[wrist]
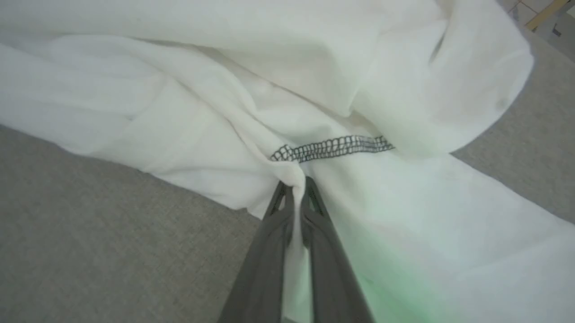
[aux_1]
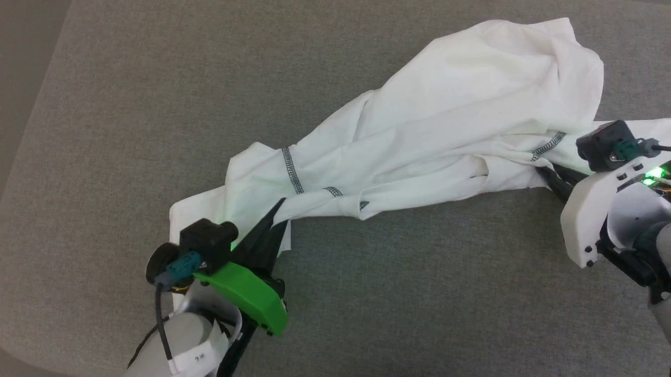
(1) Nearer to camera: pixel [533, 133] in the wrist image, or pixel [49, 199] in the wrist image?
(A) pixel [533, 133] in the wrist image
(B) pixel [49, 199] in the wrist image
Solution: B
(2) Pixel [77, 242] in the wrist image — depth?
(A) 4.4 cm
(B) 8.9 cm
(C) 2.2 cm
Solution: B
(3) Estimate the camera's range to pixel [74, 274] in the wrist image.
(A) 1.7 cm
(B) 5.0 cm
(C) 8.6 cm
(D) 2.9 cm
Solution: C
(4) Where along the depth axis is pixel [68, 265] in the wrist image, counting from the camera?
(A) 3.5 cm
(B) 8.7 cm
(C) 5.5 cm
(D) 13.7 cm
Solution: B
